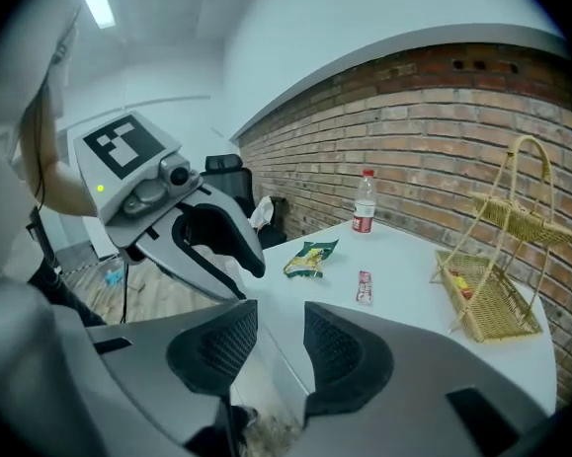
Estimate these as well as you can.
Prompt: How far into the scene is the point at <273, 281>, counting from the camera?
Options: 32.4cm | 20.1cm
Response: 32.4cm

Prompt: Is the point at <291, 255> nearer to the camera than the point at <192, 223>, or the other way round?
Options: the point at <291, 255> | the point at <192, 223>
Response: the point at <192, 223>

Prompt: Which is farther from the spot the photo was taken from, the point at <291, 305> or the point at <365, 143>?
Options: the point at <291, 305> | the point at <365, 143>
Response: the point at <365, 143>

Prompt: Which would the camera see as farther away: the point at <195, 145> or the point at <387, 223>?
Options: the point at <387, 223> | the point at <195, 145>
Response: the point at <195, 145>

